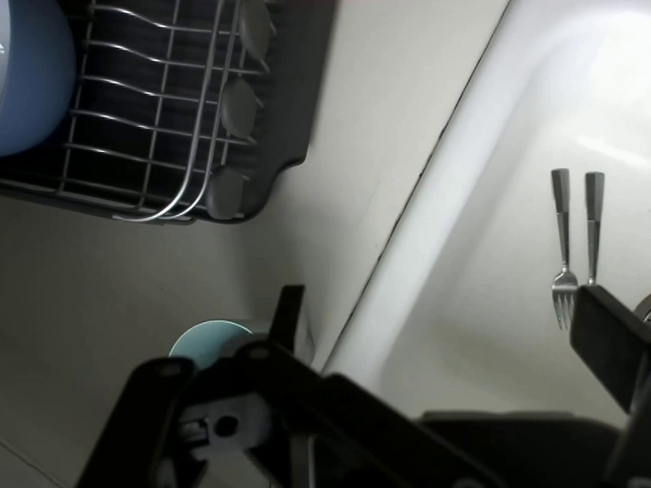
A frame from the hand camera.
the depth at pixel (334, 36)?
About 463 mm

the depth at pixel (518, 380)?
About 576 mm

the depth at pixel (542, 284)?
About 580 mm

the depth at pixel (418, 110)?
About 439 mm

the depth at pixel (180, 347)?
About 359 mm

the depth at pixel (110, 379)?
About 528 mm

